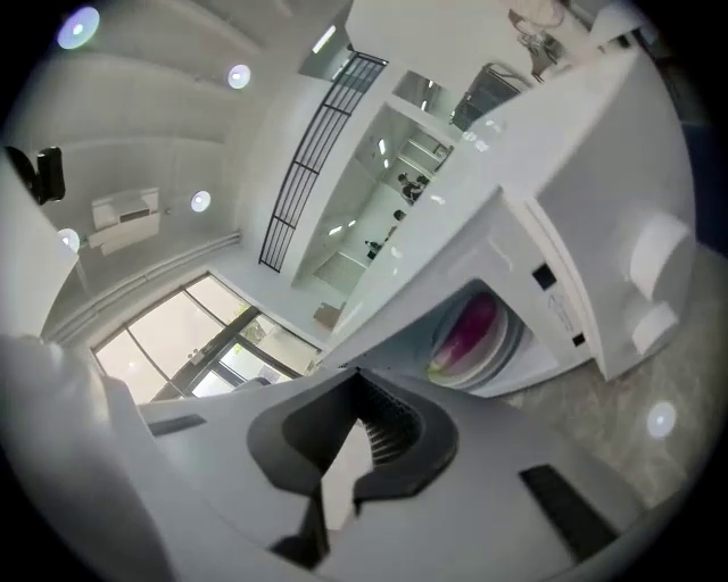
Query: The spot at pixel 226,210 or the spot at pixel 480,204, farther from camera? Reply in plain English.
Result: The spot at pixel 226,210 is further away.
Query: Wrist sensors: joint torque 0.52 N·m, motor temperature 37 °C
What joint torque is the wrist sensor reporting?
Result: 0.52 N·m
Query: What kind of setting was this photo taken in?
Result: A bright, high-ceilinged indoor room
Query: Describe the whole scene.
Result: A fisheye view shows a gripper in front of a white machine with a recessed opening, inside which something pink and white is visible. Behind it is a bright, white-walled room with a black railing high up, large windows and round ceiling lights. A few people can be seen in the distance.
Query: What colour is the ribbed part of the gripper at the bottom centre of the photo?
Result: The ribbed part of the gripper is black.
Query: Tell me how far into the scene the spot seen at 514,330 sits, measured from the camera. Reply in plain English.
Result: Somewhere near 0.20 metres.
